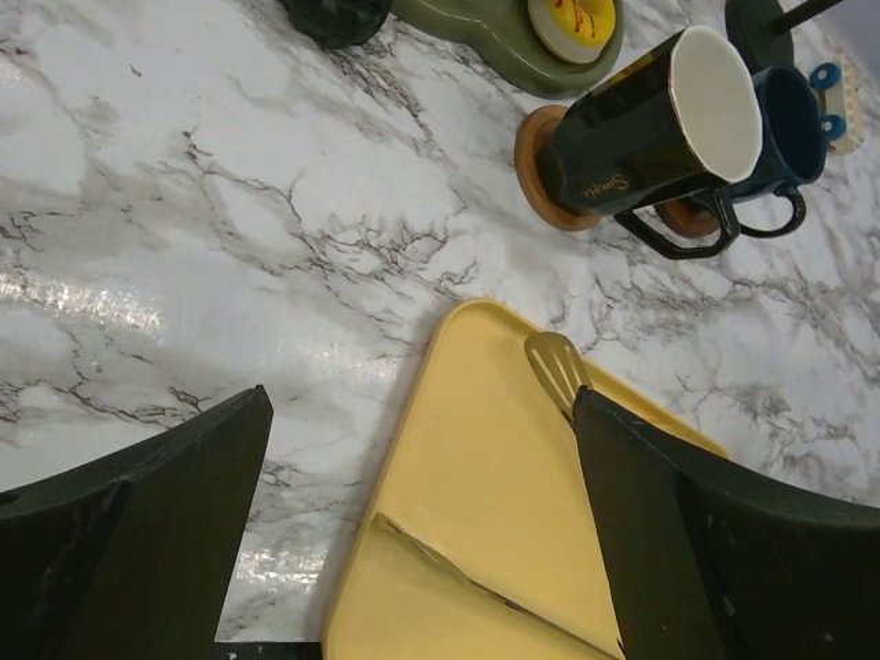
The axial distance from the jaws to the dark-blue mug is 29.5 cm.
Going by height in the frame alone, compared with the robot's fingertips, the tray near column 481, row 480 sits lower.
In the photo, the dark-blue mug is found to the right of the gripper.
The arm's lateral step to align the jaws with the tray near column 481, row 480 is 2.9 cm right.
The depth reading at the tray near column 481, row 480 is 31.6 cm.
